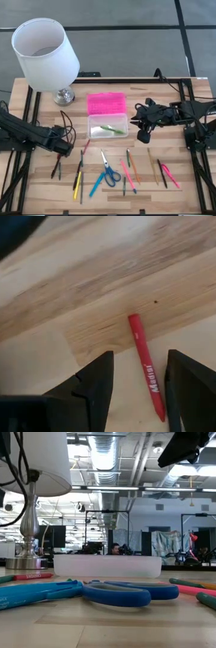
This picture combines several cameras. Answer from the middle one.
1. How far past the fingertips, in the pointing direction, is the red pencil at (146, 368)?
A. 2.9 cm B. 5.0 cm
A. 2.9 cm
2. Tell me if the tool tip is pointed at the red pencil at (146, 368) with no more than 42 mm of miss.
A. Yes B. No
A. Yes
